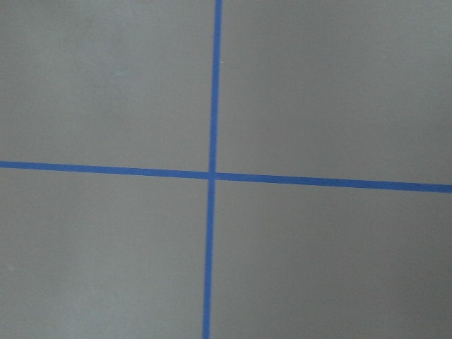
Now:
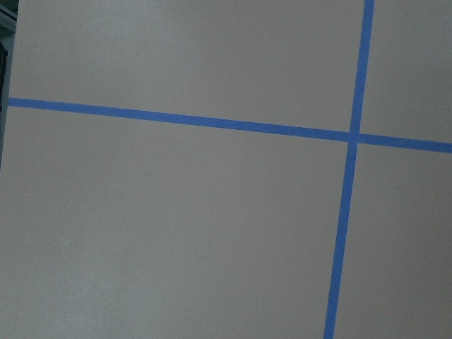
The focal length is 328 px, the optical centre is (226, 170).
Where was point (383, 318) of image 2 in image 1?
[248, 314]
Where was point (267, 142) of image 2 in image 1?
[153, 182]
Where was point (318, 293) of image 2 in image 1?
[198, 297]
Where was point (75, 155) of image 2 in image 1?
[16, 200]
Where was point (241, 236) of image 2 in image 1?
[138, 256]
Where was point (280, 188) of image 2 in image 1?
[164, 217]
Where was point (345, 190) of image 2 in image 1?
[212, 215]
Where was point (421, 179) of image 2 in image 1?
[267, 203]
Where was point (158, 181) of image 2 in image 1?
[76, 216]
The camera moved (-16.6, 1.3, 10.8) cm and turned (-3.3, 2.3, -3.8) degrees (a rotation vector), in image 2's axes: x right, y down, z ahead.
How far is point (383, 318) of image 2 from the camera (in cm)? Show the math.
Match in image 1: (248, 314)
Lens distortion: small
Without the rotation = (248, 314) rotated by (3.3, -2.3, 3.8) degrees = (226, 293)
Shift in x = 226 - 383 = -157 px
Pixels from centre = 226 - 226 = 0 px
Depth = (focal length × move right - pixels from centre × move ahead) / shift = (328 × (-16.6) - 0 × 10.8) / (-157) = (-5444.8 - 0) / (-157) = -5444.8 / (-157) = 34.7 cm
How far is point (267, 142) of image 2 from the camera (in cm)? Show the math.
Match in image 1: (153, 182)
Lens distortion: small
Without the rotation = (153, 182) rotated by (3.3, -2.3, 3.8) degrees = (139, 158)
Shift in x = 139 - 267 = -128 px
Pixels from centre = 139 - 226 = -87 px
Depth = (focal length × move right - pixels from centre × move ahead) / shift = (328 × (-16.6) - (-87) × 10.8) / (-128) = (-5444.8 - (-939.6)) / (-128) = -4505.2 / (-128) = 35.2 cm
